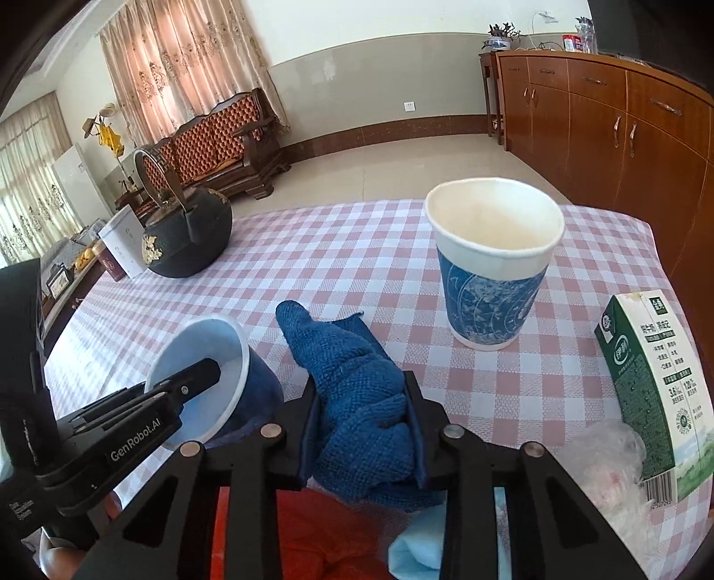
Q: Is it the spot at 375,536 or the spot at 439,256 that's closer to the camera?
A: the spot at 375,536
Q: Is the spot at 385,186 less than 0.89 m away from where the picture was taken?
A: no
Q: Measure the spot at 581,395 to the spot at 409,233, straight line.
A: 0.204 m
